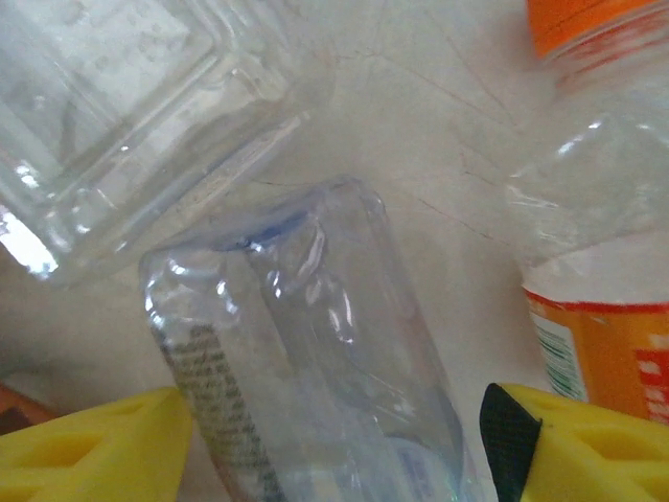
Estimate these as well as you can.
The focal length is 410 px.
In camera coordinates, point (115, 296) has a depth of 11.6 centimeters.
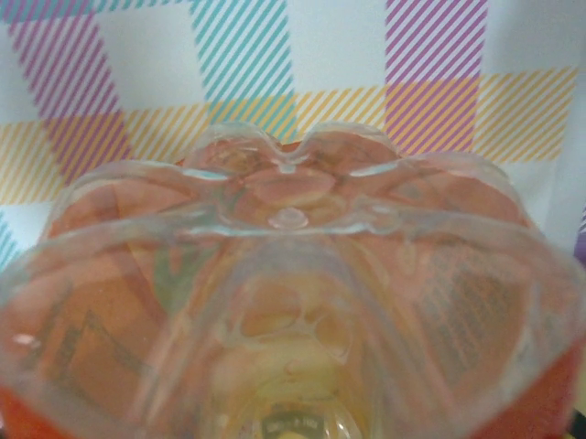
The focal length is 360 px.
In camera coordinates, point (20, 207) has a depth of 40.7 centimeters.
